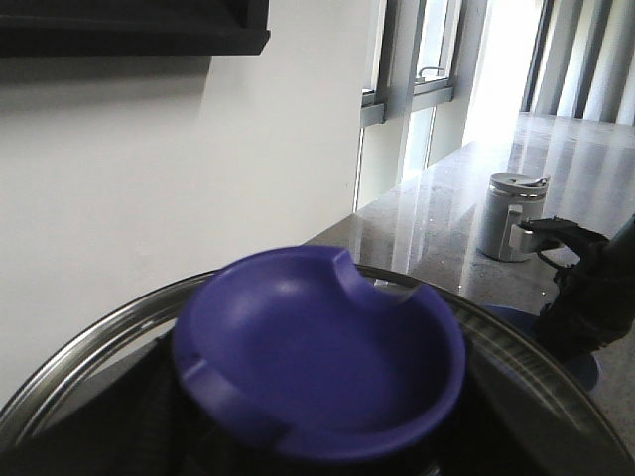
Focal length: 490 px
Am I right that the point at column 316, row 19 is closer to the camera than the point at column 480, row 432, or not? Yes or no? No
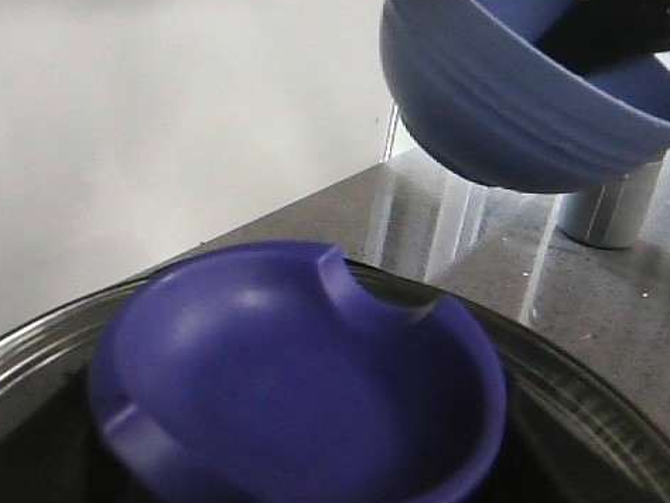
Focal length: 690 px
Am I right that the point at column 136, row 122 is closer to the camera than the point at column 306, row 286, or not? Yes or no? No
